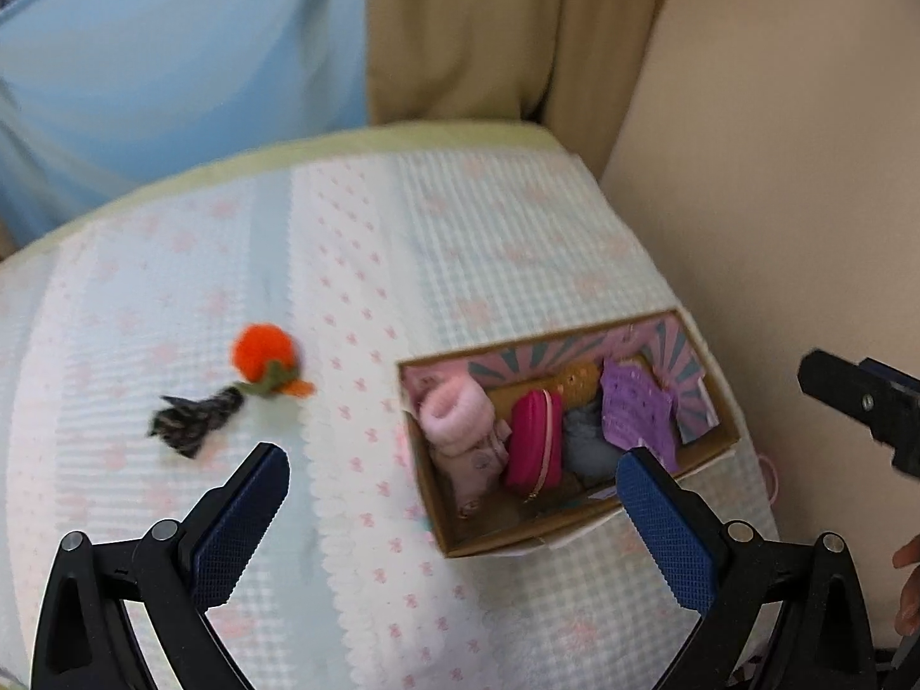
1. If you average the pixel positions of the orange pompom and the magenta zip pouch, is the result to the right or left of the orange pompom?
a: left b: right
b: right
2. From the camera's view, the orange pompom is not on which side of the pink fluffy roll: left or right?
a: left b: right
b: right
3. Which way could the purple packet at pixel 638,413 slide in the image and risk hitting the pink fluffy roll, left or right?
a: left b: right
a: left
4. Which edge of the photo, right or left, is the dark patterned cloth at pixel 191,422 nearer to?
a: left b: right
a: left
